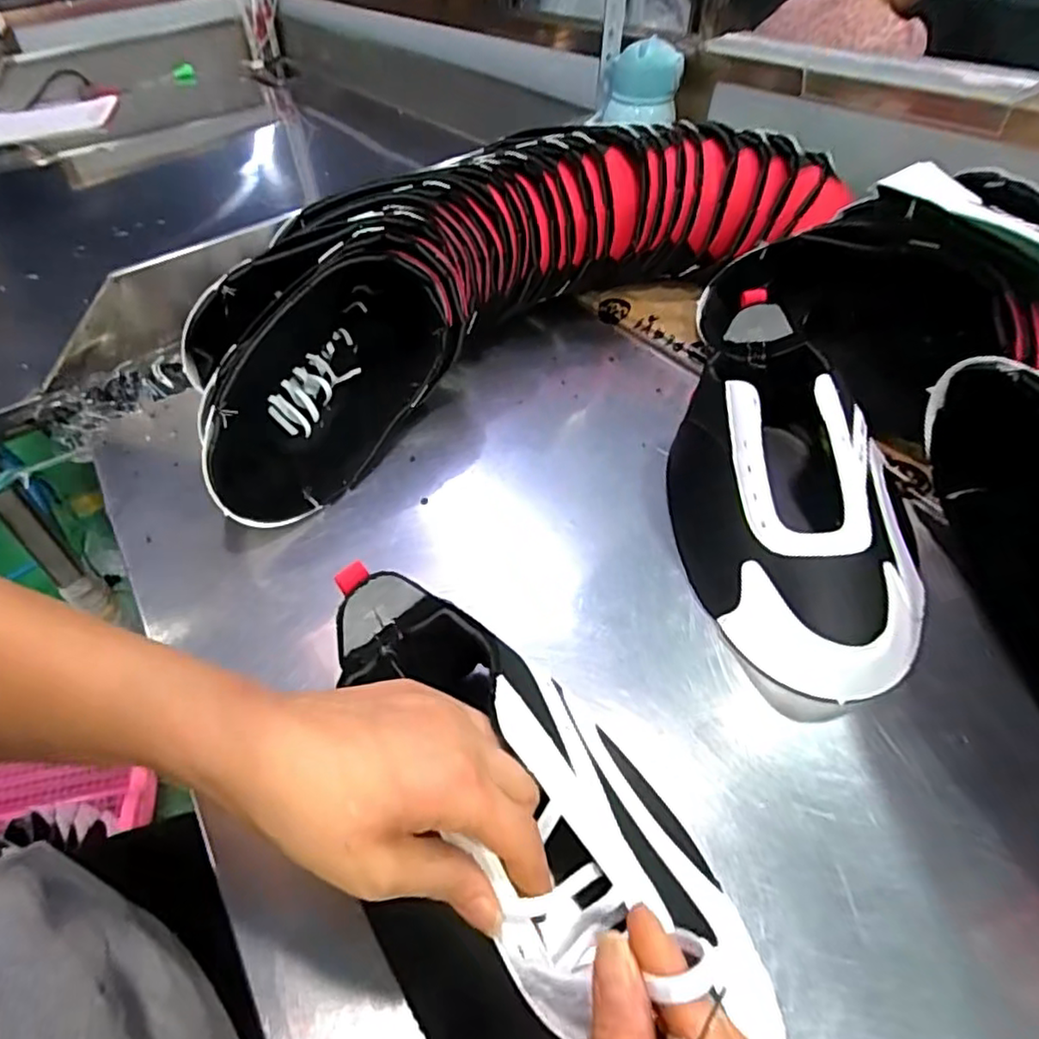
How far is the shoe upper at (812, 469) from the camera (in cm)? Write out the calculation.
Edges: (706, 290), (890, 690)
True size ≈ 28.7 cm
Size in pixels = √((890 − 706)² + (690 − 290)²) = 440 px
Focal length ≈ 640 px
Distance from the camera = focal length × true size / size in pixels = 640 × 28.7 / 440 = 41.7 cm
